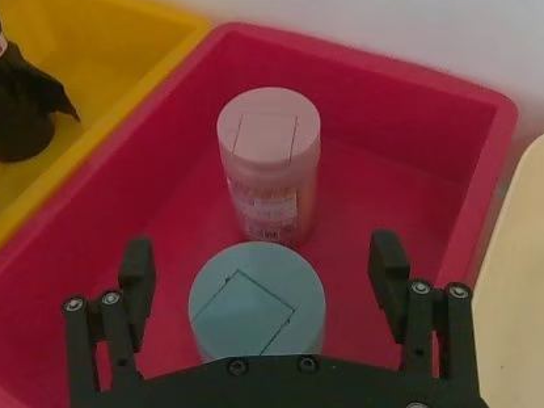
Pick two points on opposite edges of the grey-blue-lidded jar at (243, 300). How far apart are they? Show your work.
Real span ≈ 4.9 cm
Endpoints: (189, 304), (324, 295)
Span in the image = √((324 - 189)² + (304 - 295)²) = 135 px
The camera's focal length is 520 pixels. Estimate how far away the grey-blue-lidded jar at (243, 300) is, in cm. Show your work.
Depth = focal length × real span / span in the image = 520 × 4.9 / 135 = 18.9 cm
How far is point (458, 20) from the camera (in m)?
0.269
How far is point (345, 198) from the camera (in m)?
0.309
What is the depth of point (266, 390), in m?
0.102
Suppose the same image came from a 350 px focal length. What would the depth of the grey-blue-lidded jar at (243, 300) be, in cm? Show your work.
Depth = focal length × real span / span in the image = 350 × 4.9 / 135 = 12.7 cm
